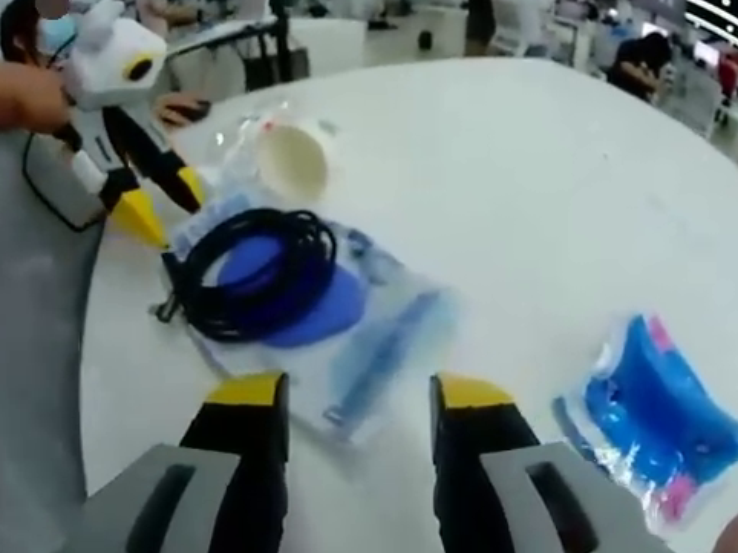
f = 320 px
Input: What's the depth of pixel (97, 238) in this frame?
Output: approximately 25.8cm
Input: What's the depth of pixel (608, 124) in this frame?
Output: approximately 41.0cm
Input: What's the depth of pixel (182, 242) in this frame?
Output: approximately 22.7cm
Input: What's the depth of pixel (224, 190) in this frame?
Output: approximately 25.5cm
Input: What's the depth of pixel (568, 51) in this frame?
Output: approximately 227.8cm
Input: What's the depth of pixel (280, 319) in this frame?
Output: approximately 17.5cm
